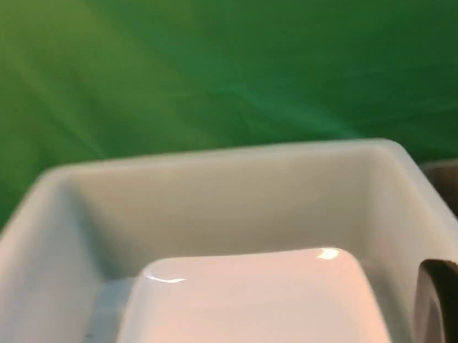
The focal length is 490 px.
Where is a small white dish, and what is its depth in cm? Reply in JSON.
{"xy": [277, 306], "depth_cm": 48.9}
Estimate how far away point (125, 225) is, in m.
0.579
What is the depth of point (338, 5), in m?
0.528
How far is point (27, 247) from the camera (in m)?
0.446
